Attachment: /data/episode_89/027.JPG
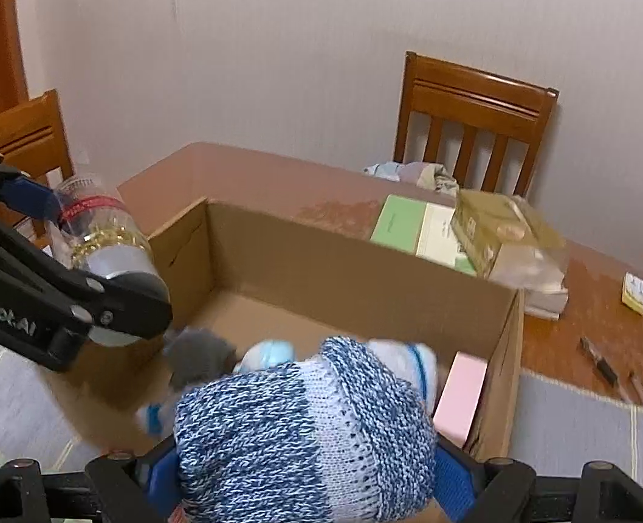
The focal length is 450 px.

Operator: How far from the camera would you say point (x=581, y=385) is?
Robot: 0.389 metres.
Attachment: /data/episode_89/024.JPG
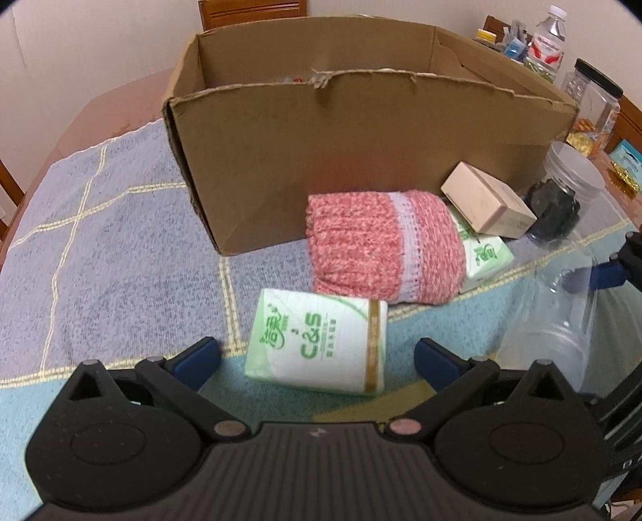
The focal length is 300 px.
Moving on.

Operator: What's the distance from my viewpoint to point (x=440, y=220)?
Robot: 0.152 metres.
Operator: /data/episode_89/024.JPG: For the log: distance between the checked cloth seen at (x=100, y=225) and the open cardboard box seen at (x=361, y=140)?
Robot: 0.214 metres.
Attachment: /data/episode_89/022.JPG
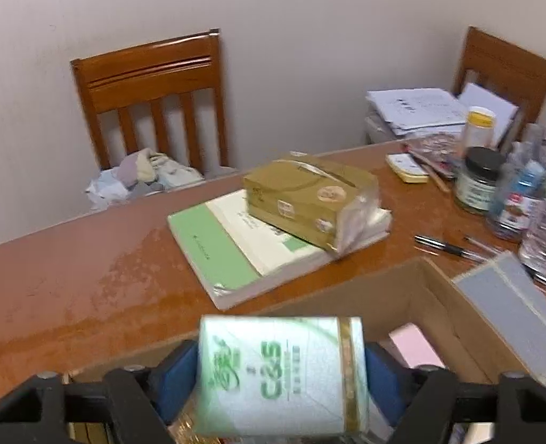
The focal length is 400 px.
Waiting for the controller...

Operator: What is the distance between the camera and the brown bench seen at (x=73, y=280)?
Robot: 0.444 metres.
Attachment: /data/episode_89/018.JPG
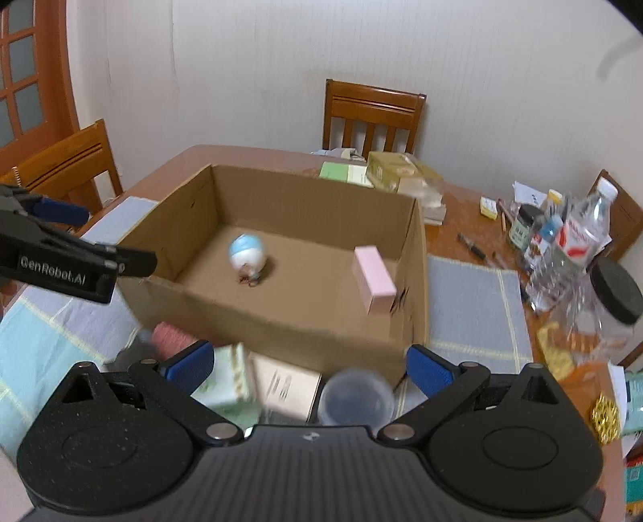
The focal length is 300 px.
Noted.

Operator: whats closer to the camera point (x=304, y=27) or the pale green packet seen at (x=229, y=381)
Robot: The pale green packet seen at (x=229, y=381).
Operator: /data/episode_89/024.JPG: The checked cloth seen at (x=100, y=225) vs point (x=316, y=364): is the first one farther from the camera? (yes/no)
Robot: Yes.
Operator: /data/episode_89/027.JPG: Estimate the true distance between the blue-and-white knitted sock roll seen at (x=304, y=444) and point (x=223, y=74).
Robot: 1.415 metres.
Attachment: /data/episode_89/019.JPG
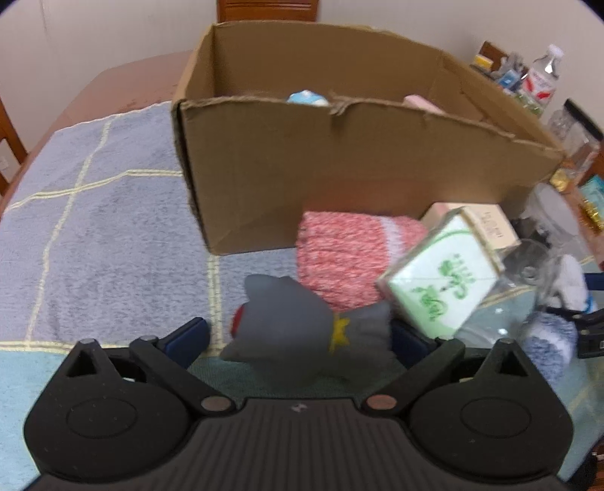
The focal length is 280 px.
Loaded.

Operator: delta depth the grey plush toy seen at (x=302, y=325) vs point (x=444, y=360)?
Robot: 0.047 metres.
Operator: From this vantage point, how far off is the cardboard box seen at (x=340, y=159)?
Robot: 0.124 metres.
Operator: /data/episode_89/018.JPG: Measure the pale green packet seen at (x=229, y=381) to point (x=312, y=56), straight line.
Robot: 1.201 metres.
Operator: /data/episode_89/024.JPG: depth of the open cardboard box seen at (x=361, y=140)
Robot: 0.134 metres.
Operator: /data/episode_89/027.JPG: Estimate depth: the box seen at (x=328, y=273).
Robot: 0.393 metres.
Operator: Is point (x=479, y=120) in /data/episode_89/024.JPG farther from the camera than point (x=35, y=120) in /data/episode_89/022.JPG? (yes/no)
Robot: No.
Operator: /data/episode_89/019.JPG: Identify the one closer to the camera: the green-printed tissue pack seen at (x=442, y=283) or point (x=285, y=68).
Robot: The green-printed tissue pack seen at (x=442, y=283).
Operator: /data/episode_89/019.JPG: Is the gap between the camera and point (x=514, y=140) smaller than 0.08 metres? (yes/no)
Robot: No.
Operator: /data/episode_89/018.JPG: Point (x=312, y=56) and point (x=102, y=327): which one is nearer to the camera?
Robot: Point (x=102, y=327).
